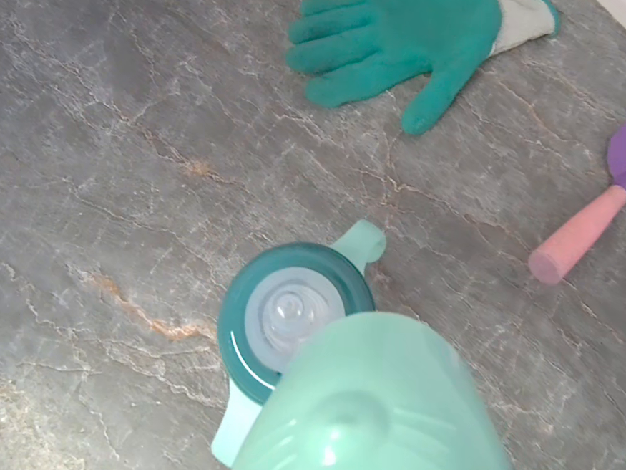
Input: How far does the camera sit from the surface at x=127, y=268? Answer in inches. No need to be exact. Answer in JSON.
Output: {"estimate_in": 14}
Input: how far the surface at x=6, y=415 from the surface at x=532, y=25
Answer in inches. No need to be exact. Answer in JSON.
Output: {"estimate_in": 19}
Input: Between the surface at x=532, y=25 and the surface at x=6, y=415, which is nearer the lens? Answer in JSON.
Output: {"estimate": "surface at x=6, y=415"}
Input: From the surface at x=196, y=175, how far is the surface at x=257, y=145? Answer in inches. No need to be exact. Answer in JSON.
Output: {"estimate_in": 2}
